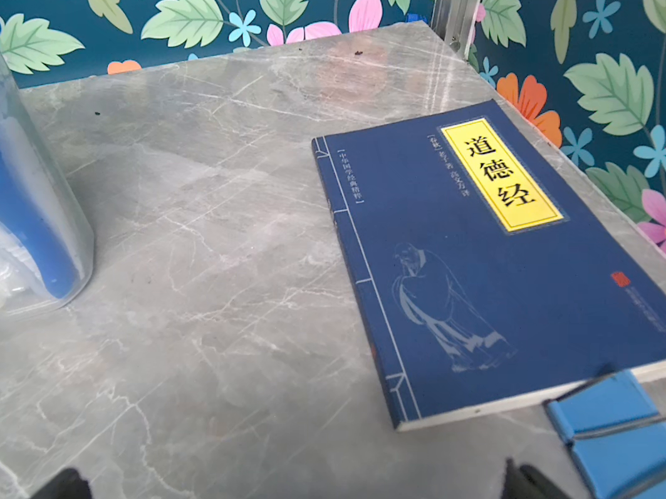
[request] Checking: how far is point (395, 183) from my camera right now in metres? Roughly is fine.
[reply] 0.26 m
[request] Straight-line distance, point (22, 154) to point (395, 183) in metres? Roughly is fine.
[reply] 0.19 m
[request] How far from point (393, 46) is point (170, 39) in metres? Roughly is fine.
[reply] 0.21 m
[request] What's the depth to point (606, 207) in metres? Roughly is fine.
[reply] 0.26 m
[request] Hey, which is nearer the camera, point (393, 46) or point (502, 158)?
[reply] Point (502, 158)
